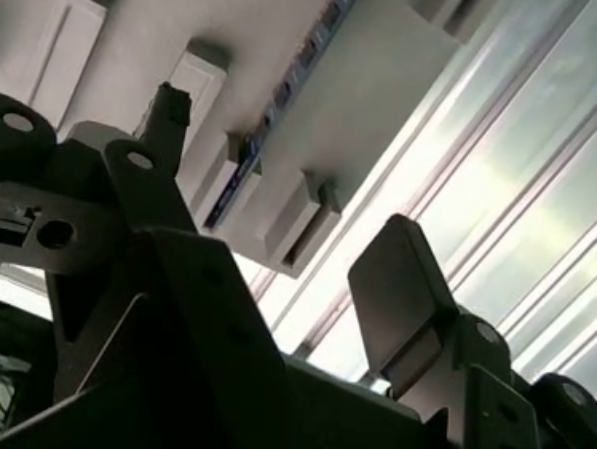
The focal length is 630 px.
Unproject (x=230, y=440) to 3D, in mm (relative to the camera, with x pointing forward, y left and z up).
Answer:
(64, 7, -22)

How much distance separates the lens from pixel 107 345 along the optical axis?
0.087 m

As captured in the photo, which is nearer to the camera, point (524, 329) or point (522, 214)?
point (522, 214)

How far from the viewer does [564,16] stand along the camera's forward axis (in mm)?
246

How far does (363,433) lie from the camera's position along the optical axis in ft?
0.278

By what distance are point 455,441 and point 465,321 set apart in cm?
3.9

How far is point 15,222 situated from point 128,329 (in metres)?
0.027

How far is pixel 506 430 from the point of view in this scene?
0.093 meters

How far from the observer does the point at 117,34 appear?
0.228 meters

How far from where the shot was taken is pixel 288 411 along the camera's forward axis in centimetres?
7.1

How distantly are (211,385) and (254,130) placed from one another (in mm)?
189

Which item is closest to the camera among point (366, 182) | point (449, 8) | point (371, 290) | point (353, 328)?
point (371, 290)

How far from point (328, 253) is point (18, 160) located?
20.9 centimetres

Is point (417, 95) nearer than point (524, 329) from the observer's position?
Yes

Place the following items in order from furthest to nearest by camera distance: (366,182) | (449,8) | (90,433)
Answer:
(366,182), (449,8), (90,433)

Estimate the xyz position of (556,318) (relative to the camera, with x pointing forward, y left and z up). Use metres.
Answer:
(0.321, -0.125, -0.046)

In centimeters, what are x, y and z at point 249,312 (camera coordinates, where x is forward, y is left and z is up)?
(8.2, 0.6, -1.1)

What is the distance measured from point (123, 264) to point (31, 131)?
28 mm

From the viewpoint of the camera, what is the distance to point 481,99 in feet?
0.855

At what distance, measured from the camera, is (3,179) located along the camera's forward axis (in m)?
0.091

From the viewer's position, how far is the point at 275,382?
7.4 cm

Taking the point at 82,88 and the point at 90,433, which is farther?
the point at 82,88

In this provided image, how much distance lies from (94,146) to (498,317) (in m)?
0.255
